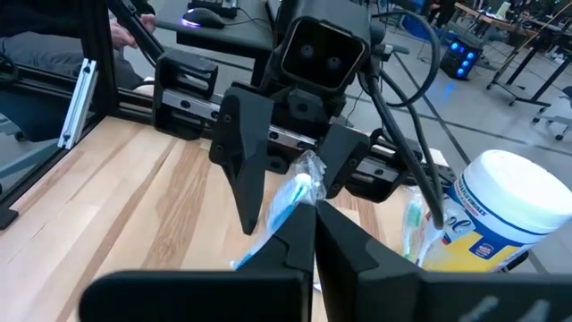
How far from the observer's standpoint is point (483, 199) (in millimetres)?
323

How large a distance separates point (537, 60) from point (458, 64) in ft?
4.904

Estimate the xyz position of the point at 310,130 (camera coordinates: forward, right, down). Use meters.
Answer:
(0.200, 0.017, -0.022)

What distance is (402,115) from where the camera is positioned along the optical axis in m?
3.038

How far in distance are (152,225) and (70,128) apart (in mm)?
229

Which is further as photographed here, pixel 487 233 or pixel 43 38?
pixel 43 38

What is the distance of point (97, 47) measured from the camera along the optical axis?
46.8cm

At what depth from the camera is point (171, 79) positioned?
185 mm

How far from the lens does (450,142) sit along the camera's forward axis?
278.6 cm

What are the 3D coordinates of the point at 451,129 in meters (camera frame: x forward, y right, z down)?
(3.025, 1.748, -0.342)

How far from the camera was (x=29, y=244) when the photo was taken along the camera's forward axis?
344 mm

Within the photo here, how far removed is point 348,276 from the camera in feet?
0.207

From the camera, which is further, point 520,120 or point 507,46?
point 507,46

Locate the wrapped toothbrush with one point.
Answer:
(288,205)

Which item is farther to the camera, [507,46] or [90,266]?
[507,46]

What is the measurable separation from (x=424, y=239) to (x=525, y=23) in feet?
18.326

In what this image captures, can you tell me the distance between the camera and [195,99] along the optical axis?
0.617ft
